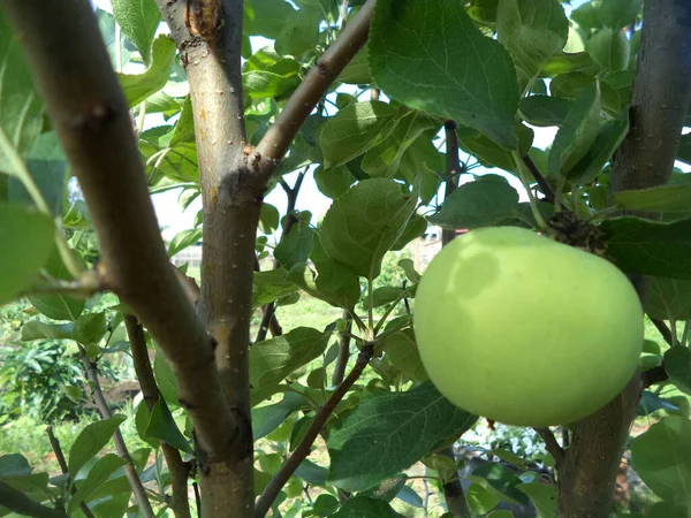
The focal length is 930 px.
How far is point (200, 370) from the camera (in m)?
0.283
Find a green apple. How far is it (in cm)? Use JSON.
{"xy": [526, 328], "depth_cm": 28.8}
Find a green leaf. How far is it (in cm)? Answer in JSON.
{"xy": [392, 435], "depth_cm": 36.0}
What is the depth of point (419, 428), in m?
0.361
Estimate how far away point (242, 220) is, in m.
0.345
